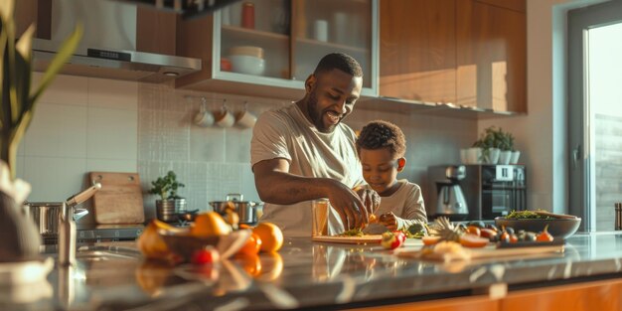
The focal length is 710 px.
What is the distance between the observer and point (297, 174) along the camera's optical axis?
2.36 meters

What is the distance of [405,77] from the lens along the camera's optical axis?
14.3 ft

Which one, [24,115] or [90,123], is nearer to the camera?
[24,115]

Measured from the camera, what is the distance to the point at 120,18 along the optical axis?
3428 millimetres

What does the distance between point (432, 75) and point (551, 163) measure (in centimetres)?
104

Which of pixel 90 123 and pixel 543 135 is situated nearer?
pixel 90 123

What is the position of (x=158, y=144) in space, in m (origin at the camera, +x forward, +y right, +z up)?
(3.82, -0.82, 0.06)

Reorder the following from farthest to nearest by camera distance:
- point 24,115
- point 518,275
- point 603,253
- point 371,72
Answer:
point 371,72
point 603,253
point 518,275
point 24,115

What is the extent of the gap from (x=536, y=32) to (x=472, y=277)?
13.3 ft

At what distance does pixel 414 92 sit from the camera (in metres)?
4.40

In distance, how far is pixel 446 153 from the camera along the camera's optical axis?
5.07 m

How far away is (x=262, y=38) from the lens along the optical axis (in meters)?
3.84

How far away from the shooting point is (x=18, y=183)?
1088 mm

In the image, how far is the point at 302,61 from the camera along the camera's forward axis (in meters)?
3.96

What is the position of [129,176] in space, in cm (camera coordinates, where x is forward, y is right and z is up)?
(370, -94, -11)

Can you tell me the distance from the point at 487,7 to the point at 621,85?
102 cm

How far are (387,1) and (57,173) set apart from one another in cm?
215

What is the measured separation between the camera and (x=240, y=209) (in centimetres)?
368

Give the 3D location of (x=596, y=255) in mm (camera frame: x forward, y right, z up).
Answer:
(1591, 637, -224)

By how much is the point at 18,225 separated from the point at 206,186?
114 inches

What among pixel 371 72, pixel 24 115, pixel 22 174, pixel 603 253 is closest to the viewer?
pixel 24 115

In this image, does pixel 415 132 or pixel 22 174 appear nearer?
pixel 22 174

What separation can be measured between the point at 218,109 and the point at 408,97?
1181mm
